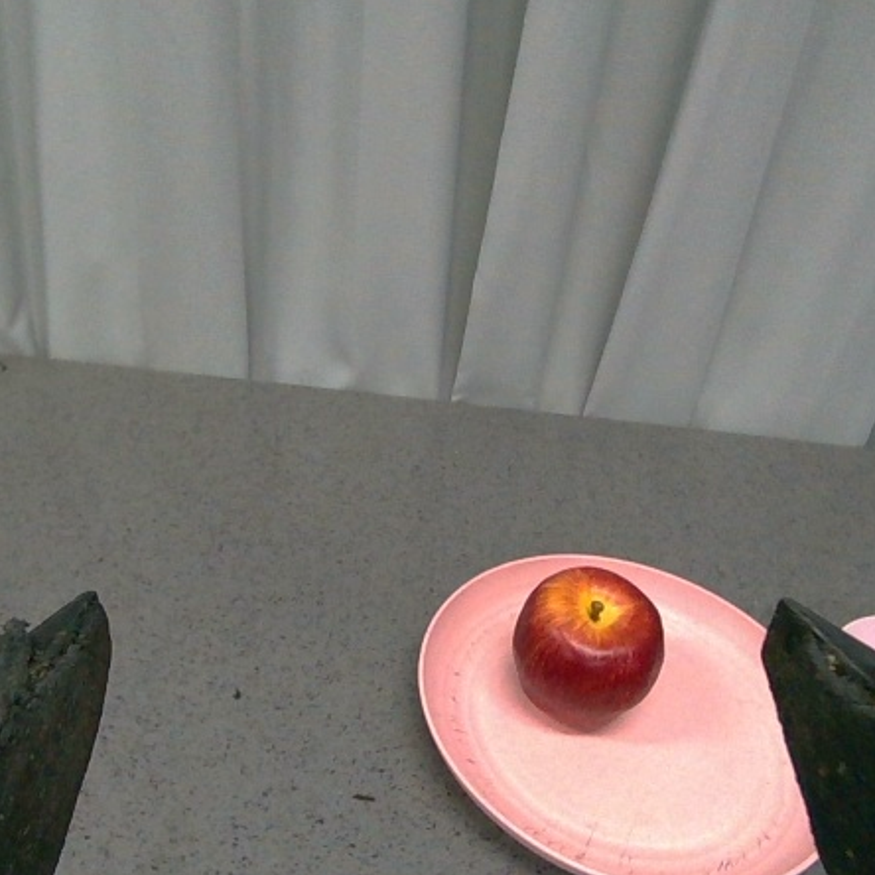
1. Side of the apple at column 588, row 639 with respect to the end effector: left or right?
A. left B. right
B
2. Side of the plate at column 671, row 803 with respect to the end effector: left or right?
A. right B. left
A
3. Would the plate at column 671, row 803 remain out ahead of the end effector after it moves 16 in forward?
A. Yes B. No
B
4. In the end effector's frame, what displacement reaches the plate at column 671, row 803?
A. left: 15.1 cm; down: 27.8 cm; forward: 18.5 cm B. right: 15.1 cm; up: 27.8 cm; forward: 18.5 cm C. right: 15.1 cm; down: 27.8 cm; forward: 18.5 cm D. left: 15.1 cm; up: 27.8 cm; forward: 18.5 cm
C
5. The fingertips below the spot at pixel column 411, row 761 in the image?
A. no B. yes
A
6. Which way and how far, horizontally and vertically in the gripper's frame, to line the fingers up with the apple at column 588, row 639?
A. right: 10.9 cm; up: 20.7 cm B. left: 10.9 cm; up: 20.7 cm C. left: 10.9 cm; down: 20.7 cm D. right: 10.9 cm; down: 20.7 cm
D
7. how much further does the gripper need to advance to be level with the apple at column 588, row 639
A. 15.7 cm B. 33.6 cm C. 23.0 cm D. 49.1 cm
C
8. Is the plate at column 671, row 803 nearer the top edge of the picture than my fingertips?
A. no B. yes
A
